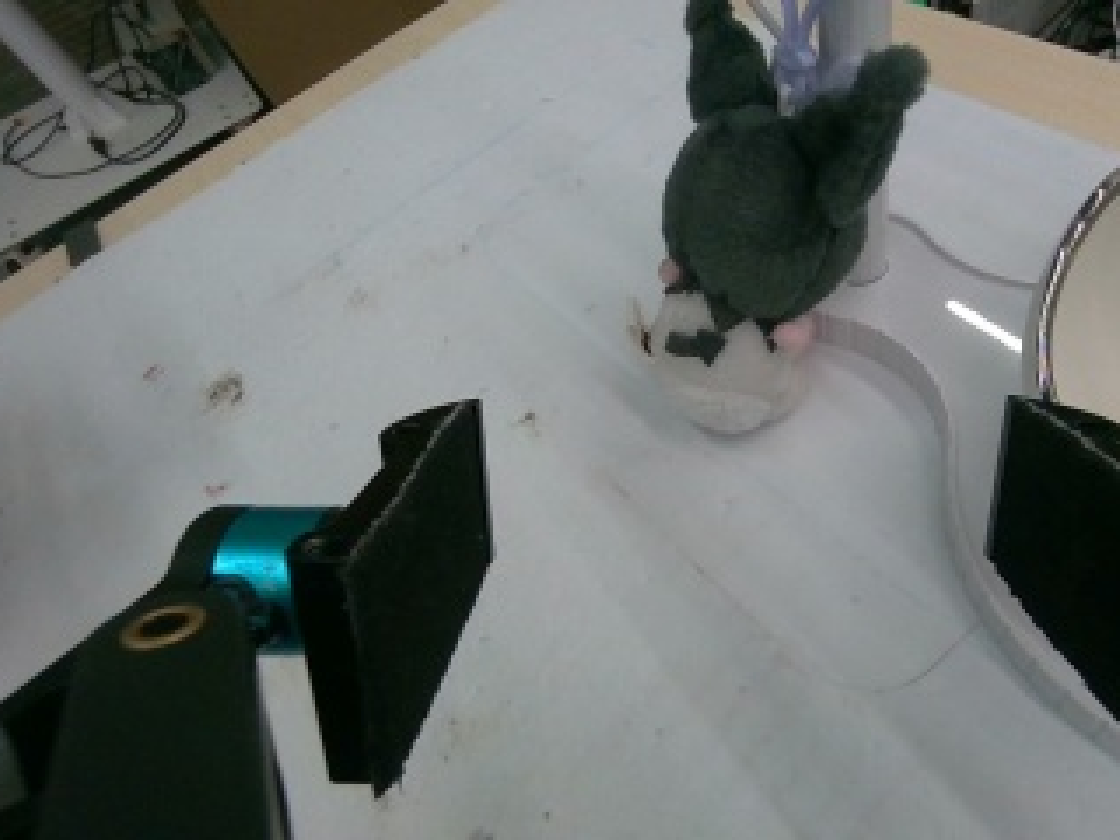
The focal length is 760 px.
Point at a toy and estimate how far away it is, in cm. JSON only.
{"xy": [778, 173], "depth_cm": 20.0}
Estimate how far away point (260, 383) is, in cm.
34.1
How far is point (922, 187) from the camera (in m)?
0.309
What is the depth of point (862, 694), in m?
0.210
